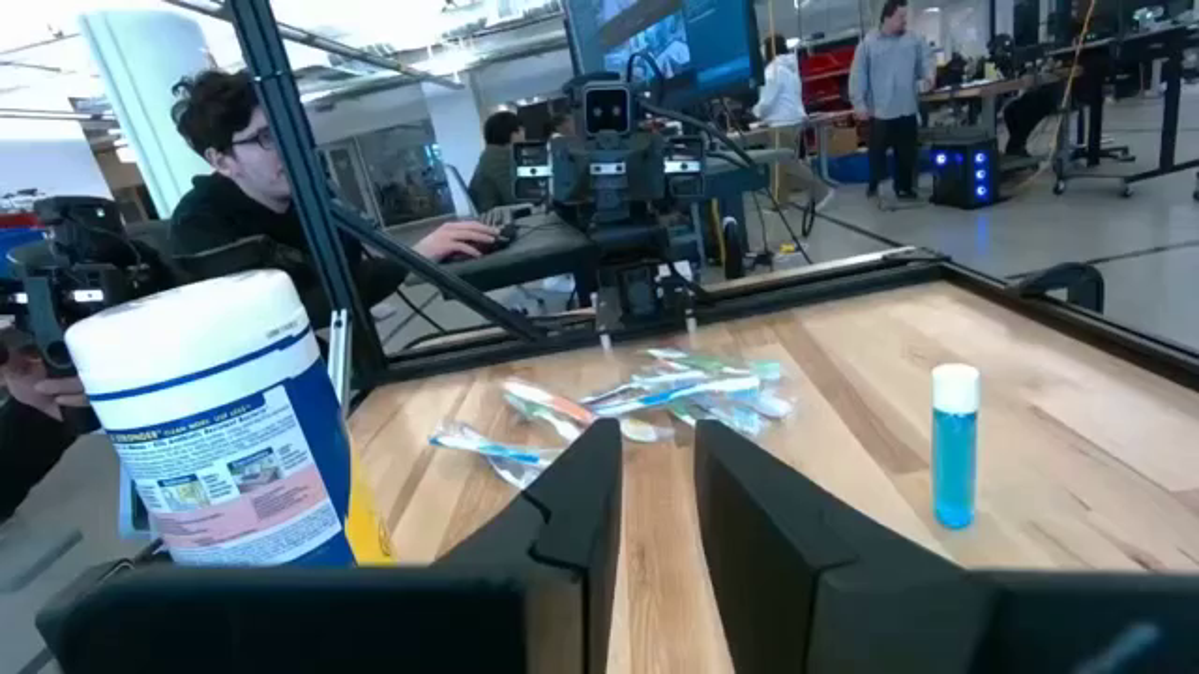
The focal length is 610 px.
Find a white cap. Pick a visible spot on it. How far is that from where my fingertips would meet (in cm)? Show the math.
Where the fingertips would meet: pixel (659, 442), depth ≈ 10.9 cm
White cap: pixel (956, 377), depth ≈ 32.4 cm
Ahead = object depth - fingertip depth = 32.4 - 10.9 = 21.5 cm
Right of the fingertips ≈ 18.0 cm
Down from the fingertips ≈ 0.2 cm
Straight-line distance = √(ahead² + right² + down²) = √(21.5² + 18.0² + 0.2²) = 28.0 cm
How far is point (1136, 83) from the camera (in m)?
4.431
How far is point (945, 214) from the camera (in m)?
4.315
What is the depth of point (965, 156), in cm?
426.3
